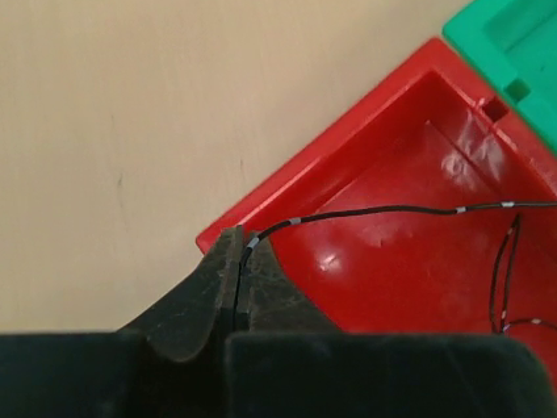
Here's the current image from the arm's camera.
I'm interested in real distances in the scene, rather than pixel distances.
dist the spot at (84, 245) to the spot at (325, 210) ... 5.8 inches
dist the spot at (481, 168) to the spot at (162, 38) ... 7.6 inches
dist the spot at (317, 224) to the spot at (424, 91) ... 3.7 inches
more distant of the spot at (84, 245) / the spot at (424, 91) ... the spot at (84, 245)
